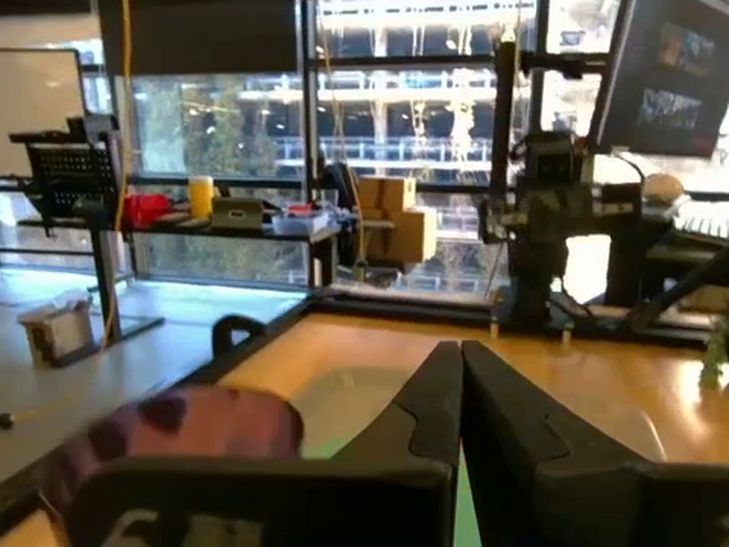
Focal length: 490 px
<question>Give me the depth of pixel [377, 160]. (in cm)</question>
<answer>319.2 cm</answer>
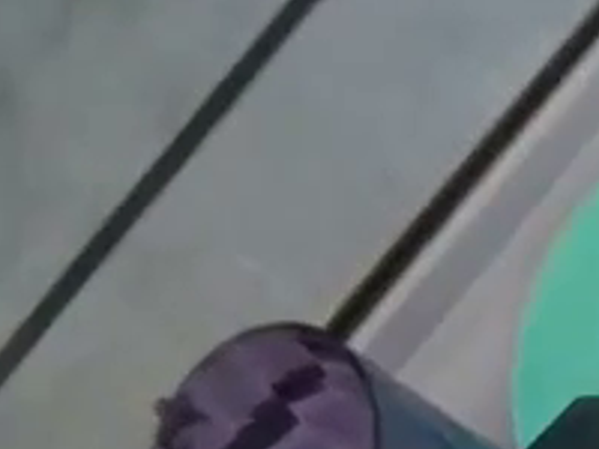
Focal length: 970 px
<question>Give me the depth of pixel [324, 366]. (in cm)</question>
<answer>34.6 cm</answer>
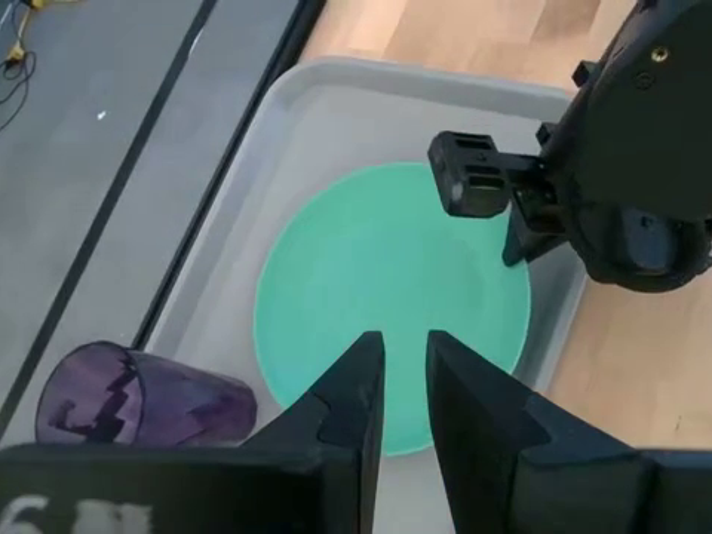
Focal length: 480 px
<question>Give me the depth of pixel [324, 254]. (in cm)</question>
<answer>45.9 cm</answer>
